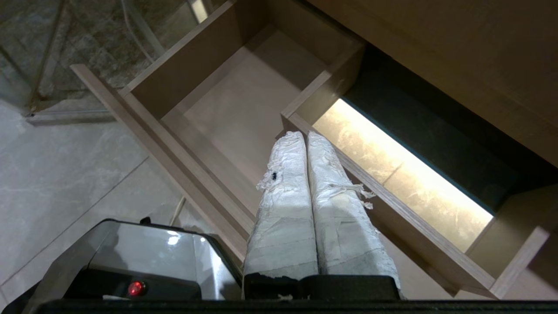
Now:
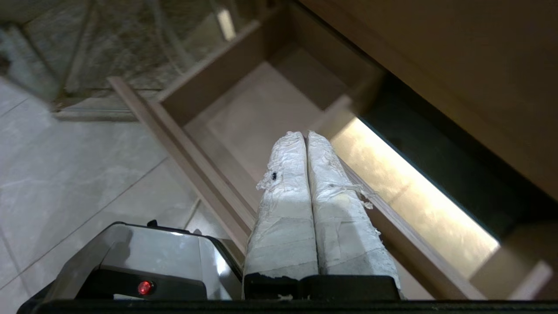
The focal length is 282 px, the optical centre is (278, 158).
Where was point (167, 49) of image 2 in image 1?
[144, 45]
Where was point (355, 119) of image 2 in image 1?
[339, 100]
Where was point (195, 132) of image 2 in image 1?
[173, 124]
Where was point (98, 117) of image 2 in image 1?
[75, 119]
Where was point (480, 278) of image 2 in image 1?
[476, 252]
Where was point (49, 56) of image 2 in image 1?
[19, 60]
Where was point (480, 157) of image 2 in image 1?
[469, 130]
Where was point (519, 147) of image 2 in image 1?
[507, 105]
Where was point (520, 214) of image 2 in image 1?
[513, 185]
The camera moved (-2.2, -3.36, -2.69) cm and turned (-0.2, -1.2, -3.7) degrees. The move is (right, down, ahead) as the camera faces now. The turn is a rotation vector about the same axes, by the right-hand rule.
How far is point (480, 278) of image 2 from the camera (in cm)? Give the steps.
Same point in image 1: (476, 252)
Lens distortion: small
With the camera's turn undone = (476, 252) rotated by (0.2, 1.2, 3.7) degrees = (478, 265)
Parallax in y = 265 - 278 = -13 px
Pixels from centre = 265 - 158 = 107 px
Depth = (focal length * move down - pixels from centre * move ahead) / parallax = (282 * (-3.36) - 107 * (-2.69)) / (-13) = (-947.52 - (-287.83)) / (-13) = -659.69 / (-13) = 50.7 cm
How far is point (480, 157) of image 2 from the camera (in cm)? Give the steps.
Same point in image 1: (469, 130)
Lens distortion: small
With the camera's turn undone = (469, 130) rotated by (0.2, 1.2, 3.7) degrees = (479, 141)
Parallax in y = 141 - 157 = -16 px
Pixels from centre = 141 - 158 = -17 px
Depth = (focal length * move down - pixels from centre * move ahead) / parallax = (282 * (-3.36) - (-17) * (-2.69)) / (-16) = (-947.52 - 45.73) / (-16) = -993.25 / (-16) = 62.1 cm
